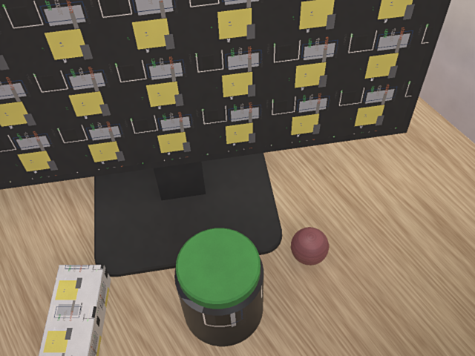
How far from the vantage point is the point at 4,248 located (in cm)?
64.8

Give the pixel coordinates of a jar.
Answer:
(220, 286)

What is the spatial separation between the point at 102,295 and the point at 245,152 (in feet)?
0.717

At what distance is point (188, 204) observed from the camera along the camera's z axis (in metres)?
0.665

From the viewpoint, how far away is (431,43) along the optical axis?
51.7cm

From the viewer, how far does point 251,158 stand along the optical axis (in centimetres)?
70.5

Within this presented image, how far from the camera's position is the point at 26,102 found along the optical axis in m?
0.497

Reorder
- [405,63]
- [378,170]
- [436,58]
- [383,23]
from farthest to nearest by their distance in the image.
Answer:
[436,58] → [378,170] → [405,63] → [383,23]

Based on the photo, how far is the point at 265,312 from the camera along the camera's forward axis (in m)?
0.591

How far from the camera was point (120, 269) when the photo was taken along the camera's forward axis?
61.5cm

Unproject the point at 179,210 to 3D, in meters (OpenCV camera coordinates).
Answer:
(-0.071, 0.039, 0.660)

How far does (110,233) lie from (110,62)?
240 millimetres

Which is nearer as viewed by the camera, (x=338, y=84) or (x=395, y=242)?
(x=338, y=84)

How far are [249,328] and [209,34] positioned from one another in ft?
0.951

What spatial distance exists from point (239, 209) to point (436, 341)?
10.23 inches

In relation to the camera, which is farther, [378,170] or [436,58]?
[436,58]

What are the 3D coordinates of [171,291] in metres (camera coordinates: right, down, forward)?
(-0.073, 0.127, 0.608)

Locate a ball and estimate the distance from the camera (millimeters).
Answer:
(309, 246), 592 millimeters

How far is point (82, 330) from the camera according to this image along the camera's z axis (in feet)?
1.791
